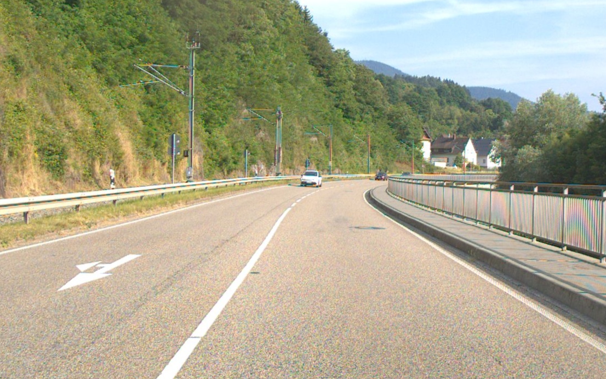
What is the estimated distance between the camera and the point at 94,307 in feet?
32.1

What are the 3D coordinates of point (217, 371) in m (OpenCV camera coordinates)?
(-0.65, 1.32, 6.85)

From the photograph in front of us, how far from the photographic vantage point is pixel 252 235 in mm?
21640

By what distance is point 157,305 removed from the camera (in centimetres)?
1002

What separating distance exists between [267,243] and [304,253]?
7.50 feet

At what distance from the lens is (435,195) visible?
114ft

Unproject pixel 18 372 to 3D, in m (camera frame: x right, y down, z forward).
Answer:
(-2.11, 1.30, 6.74)

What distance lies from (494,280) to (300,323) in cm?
494

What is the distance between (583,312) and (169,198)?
1042 inches

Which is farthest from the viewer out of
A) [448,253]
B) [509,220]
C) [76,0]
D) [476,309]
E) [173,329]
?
[76,0]

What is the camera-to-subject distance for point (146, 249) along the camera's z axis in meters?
17.1

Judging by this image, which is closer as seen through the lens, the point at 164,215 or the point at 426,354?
the point at 426,354

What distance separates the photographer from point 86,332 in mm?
8371

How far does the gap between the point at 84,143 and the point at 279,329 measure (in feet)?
166

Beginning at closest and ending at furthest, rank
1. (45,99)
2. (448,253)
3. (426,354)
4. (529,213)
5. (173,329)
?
(426,354), (173,329), (448,253), (529,213), (45,99)

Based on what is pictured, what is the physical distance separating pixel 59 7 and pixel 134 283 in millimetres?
57053

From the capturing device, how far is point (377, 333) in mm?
8488

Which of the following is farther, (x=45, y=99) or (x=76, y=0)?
(x=76, y=0)

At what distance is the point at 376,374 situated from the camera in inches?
267

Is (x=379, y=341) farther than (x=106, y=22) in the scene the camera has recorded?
No

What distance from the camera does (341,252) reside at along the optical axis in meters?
17.3

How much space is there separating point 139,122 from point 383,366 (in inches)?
2646

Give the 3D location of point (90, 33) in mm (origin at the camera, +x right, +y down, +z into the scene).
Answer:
(-15097, -10546, 63540)
